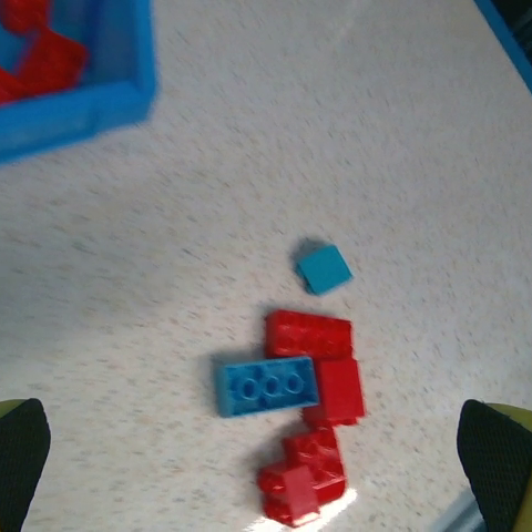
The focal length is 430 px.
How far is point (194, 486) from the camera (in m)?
0.260
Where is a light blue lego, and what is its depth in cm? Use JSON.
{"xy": [280, 382], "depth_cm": 28.5}
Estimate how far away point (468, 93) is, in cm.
53.6
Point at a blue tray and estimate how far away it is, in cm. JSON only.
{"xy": [112, 96], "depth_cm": 26.1}
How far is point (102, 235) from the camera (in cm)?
28.9
